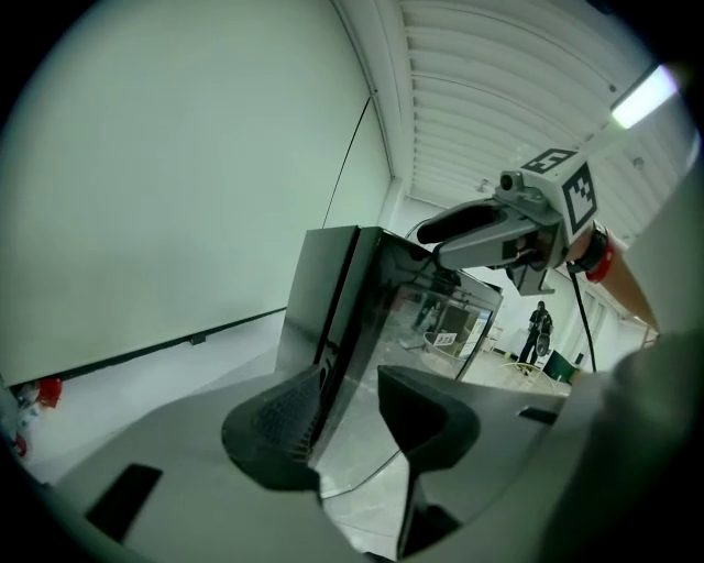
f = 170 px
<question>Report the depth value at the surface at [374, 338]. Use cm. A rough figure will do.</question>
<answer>The depth is 15 cm.</answer>
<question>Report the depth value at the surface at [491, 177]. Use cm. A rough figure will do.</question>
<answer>The depth is 182 cm.</answer>
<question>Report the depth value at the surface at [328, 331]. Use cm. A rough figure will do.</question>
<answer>The depth is 16 cm.</answer>
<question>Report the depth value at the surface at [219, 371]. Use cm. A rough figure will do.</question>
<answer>The depth is 58 cm.</answer>
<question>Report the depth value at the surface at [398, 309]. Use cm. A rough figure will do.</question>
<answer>The depth is 16 cm.</answer>
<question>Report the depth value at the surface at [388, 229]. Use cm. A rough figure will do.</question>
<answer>The depth is 282 cm.</answer>
